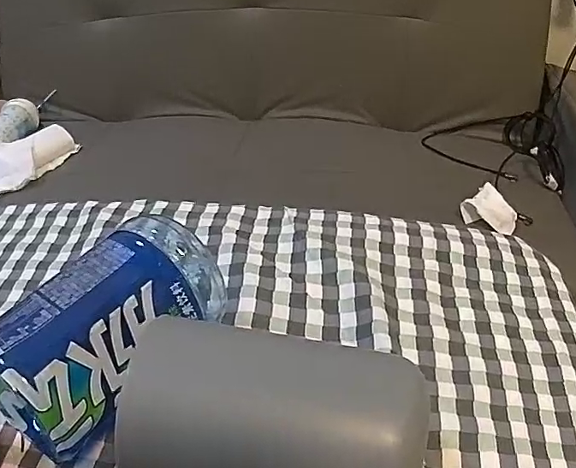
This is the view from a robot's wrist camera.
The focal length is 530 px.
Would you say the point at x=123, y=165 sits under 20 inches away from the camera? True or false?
false

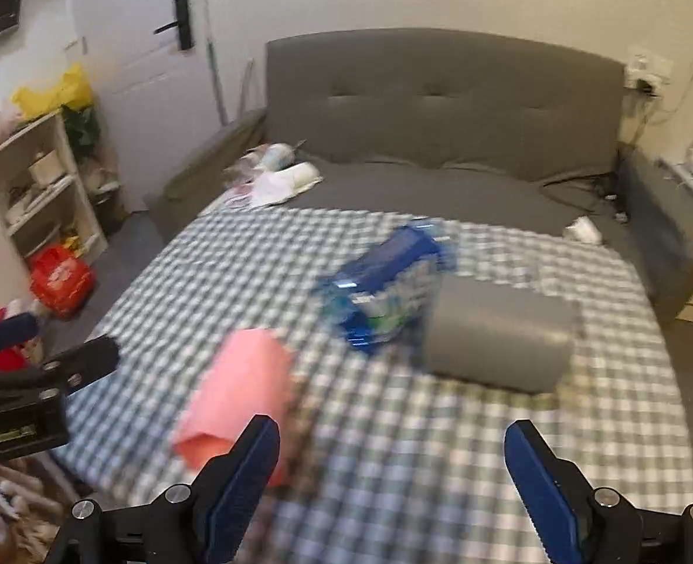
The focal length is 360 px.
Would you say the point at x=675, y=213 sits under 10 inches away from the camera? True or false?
false

